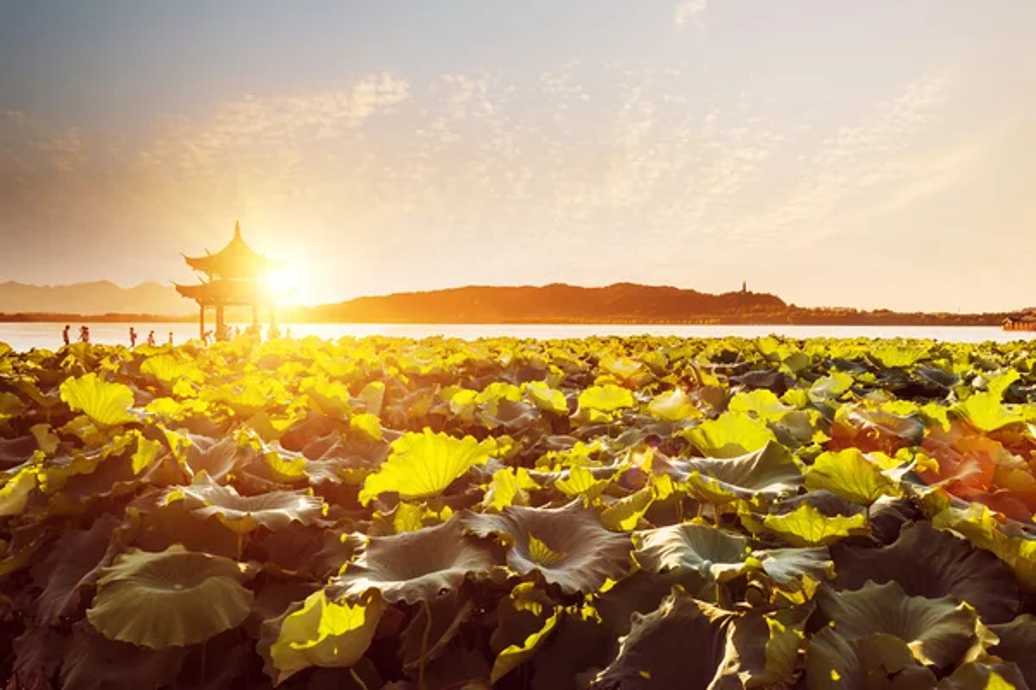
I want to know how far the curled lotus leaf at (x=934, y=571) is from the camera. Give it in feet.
It's roughly 8.2 feet from the lens.
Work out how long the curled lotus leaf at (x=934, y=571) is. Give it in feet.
Looks like 1.6 feet.
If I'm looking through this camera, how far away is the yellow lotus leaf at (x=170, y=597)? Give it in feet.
8.2 feet or so.
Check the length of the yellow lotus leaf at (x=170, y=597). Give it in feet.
Roughly 1.4 feet.
